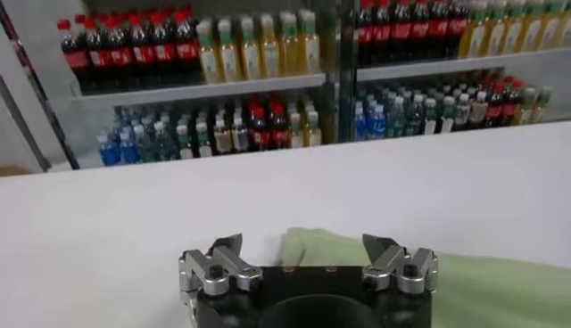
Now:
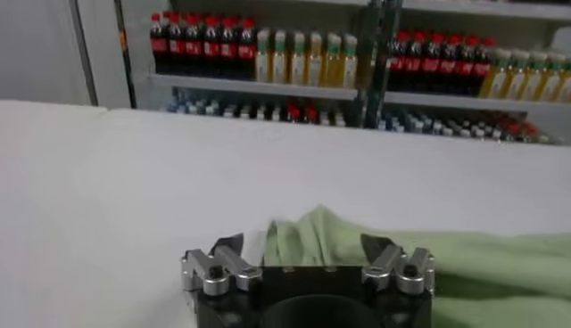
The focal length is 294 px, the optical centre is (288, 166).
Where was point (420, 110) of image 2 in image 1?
[396, 83]
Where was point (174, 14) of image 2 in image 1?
[90, 18]
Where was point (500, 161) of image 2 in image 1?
[546, 159]
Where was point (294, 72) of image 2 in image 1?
[249, 65]
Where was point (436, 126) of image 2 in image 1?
[417, 98]
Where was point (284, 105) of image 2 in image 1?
[245, 104]
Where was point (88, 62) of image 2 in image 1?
[5, 91]
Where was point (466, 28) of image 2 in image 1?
out of view
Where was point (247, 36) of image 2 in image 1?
[184, 32]
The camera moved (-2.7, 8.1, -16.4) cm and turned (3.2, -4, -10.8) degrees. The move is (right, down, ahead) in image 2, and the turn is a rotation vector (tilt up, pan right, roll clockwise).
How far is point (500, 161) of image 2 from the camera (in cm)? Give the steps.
Match in image 1: (546, 159)
Lens distortion: small
With the camera's turn undone = (546, 159) rotated by (-3.2, 4, 10.8) degrees = (581, 229)
Parallax in x = 581 - 500 = 81 px
Pixels from centre = 581 - 288 = 293 px
Depth = (focal length * move right - pixels from centre * move ahead) / parallax = (294 * (-2.7) - 293 * (-16.4)) / 81 = (-793.8 - (-4805.2)) / 81 = 4011.4 / 81 = 49.5 cm
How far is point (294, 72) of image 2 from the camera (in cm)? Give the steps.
Match in image 1: (249, 65)
Lens distortion: small
With the camera's turn undone = (249, 65) rotated by (-3.2, 4, 10.8) degrees = (288, 80)
Parallax in y = 80 - 72 = 8 px, too small to triangulate
Estimated depth: about 122.7 cm
